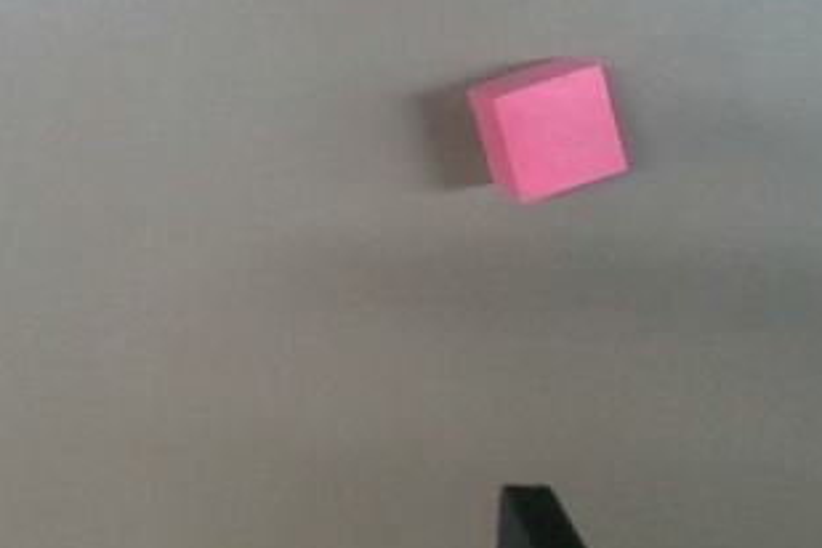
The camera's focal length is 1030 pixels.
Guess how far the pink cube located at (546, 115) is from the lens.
Roughly 54.1 centimetres from the viewpoint.

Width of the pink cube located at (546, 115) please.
It measures about 6.9 centimetres.

